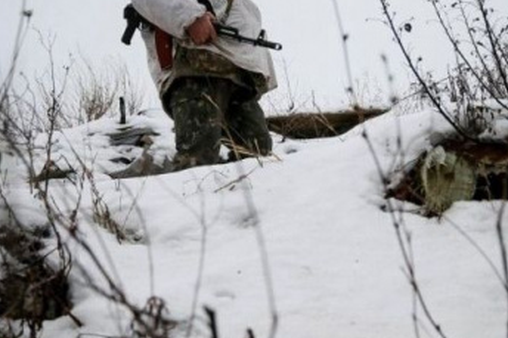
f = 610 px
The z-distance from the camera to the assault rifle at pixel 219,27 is 3.00 m.
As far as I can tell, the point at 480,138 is 2.35 m from the camera.
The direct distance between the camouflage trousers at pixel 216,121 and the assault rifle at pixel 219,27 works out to 0.46 m.
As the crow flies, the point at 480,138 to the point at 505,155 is 0.12 m.
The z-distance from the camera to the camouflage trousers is 3.07 m.
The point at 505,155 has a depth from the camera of 2.29 m.
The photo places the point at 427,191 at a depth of 2.27 m.
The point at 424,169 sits 2.30 m from the camera.
